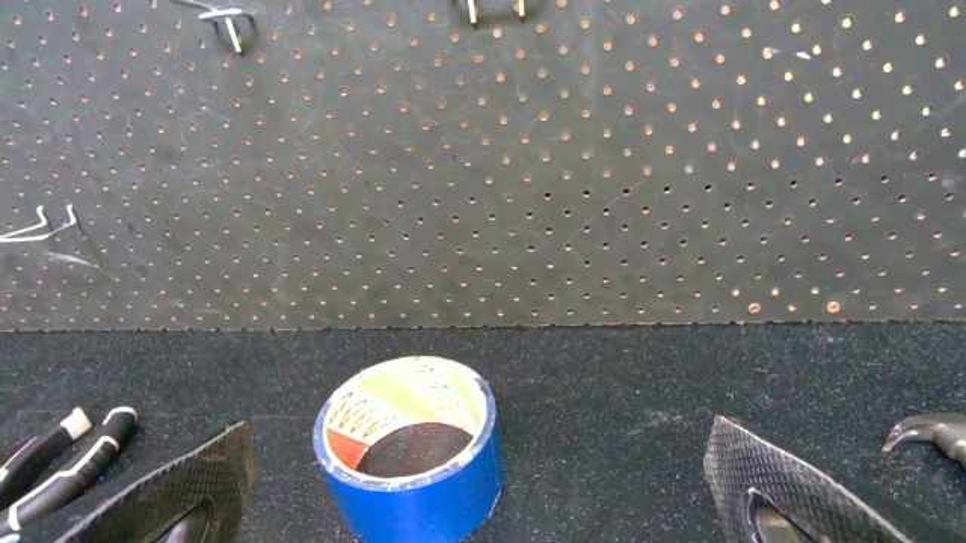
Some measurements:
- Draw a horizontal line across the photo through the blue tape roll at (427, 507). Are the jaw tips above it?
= yes
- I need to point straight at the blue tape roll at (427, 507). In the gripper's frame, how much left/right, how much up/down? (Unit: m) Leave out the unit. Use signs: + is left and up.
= [0.025, -0.120]
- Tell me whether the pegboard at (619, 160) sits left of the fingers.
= no
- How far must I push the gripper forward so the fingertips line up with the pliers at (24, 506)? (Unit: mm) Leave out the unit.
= 97
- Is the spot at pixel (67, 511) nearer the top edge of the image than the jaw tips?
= no
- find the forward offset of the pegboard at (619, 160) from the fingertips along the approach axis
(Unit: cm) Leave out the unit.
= 23.8
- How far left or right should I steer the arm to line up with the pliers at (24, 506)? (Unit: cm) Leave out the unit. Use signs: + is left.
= 24.8
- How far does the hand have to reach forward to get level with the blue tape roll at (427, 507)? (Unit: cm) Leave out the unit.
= 7.0
